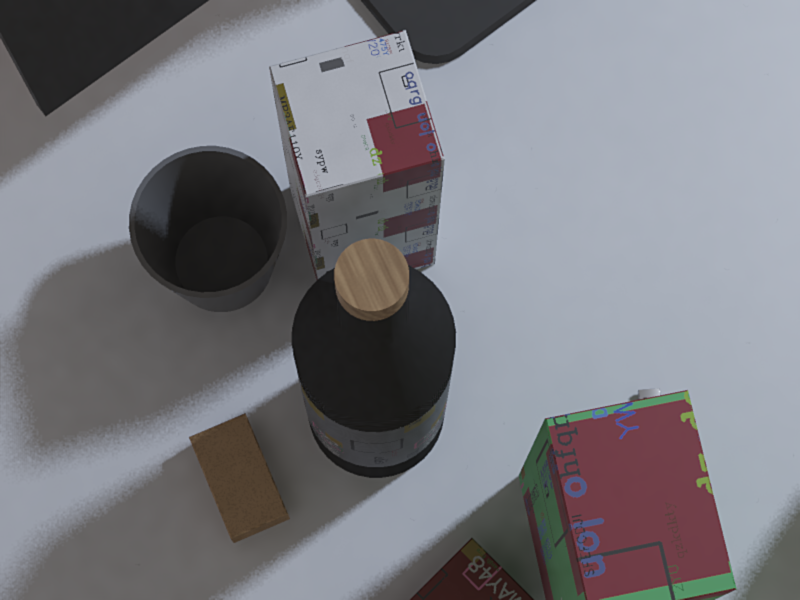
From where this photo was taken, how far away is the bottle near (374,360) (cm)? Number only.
81.0
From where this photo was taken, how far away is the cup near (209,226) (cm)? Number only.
105.7
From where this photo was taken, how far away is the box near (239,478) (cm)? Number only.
100.4
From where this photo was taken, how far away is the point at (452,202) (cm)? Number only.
106.5
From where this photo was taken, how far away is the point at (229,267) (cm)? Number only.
105.1
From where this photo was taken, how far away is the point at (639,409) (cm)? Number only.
85.4
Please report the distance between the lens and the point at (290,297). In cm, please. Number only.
105.1
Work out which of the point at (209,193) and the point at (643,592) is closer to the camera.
point at (643,592)
